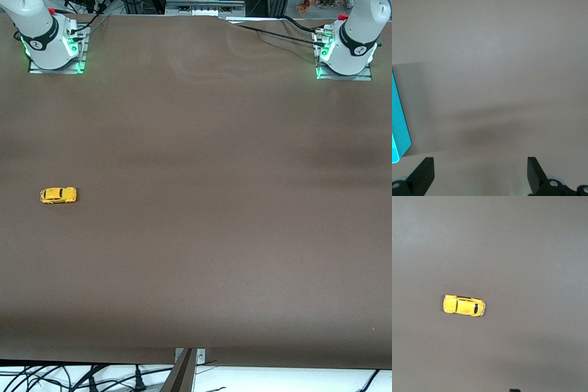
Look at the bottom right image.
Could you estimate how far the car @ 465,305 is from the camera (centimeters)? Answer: 52.5 centimeters
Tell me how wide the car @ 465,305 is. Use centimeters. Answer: 4.4 centimeters
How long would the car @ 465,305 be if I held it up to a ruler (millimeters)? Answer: 108 millimeters
